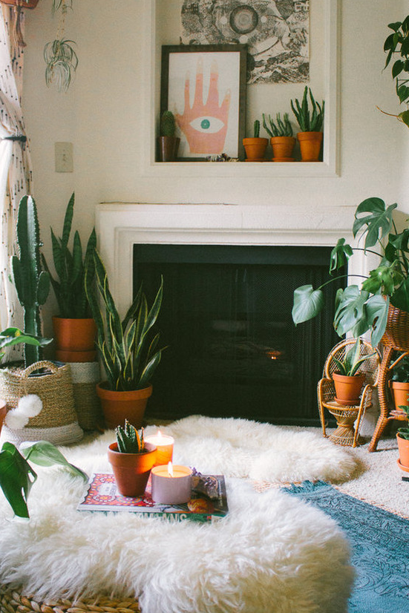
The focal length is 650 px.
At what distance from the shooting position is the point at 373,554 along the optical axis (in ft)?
6.09

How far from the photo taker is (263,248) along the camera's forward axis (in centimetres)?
316

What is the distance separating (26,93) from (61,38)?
32cm

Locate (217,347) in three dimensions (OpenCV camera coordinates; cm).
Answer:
(7, 21, 329)

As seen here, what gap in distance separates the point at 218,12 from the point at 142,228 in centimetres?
113

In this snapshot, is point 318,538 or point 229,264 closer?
point 318,538

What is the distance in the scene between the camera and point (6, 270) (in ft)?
10.0

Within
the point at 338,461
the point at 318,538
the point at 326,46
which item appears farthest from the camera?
the point at 326,46

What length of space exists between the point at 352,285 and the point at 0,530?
6.76 ft

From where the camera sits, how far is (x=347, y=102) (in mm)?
3030

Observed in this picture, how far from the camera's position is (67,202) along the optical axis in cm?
329

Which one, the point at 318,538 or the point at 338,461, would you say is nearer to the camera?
the point at 318,538

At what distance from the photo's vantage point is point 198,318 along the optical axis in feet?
10.8

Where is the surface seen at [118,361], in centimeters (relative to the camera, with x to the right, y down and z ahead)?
(-39, 25, 299)

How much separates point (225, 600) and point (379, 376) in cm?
189

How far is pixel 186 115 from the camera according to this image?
3.24 m

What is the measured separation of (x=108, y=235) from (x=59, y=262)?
27 centimetres

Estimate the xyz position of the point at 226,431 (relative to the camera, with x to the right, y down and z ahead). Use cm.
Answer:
(10, 57, 292)

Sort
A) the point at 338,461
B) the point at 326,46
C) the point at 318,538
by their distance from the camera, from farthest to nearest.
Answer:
the point at 326,46, the point at 338,461, the point at 318,538

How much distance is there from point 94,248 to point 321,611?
7.66ft

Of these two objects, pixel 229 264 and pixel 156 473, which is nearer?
pixel 156 473

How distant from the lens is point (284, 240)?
310 centimetres

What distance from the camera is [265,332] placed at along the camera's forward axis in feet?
10.6
